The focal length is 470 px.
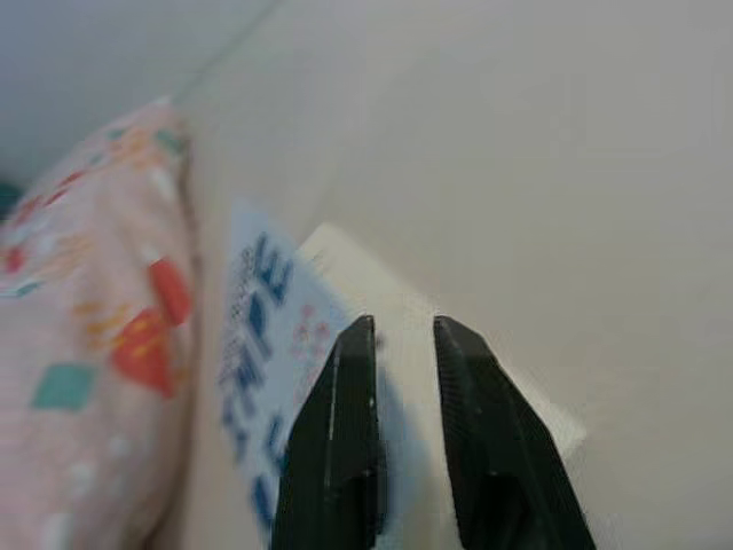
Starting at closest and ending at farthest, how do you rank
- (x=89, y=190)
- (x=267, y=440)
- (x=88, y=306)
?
(x=267, y=440), (x=88, y=306), (x=89, y=190)

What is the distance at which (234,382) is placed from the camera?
0.28 m

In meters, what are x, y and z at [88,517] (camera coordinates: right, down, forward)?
(-0.136, 0.121, 0.231)

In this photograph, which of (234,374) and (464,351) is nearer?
(464,351)

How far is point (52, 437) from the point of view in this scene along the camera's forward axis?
9.46 inches

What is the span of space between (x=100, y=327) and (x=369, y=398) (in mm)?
295

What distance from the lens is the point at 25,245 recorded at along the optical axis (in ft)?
1.18

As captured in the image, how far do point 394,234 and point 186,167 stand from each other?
33.0 centimetres

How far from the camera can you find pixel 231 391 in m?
0.28

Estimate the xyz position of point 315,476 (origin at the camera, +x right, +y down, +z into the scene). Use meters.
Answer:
(-0.007, 0.029, 0.067)

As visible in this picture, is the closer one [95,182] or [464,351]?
[464,351]

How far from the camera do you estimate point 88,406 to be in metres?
0.27

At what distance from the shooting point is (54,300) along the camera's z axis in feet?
1.03

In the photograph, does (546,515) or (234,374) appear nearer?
(546,515)

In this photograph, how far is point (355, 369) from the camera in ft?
0.28

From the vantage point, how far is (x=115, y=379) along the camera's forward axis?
0.29 meters

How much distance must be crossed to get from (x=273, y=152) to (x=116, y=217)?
16.7 cm

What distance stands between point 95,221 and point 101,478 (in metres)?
0.24

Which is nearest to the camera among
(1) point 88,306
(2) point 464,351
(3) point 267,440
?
(2) point 464,351

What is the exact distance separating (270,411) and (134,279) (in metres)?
0.20

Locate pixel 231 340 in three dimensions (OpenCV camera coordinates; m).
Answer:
(-0.082, 0.043, 0.289)

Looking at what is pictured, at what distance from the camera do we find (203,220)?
1.258 feet

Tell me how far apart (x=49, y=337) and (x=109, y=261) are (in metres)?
0.10
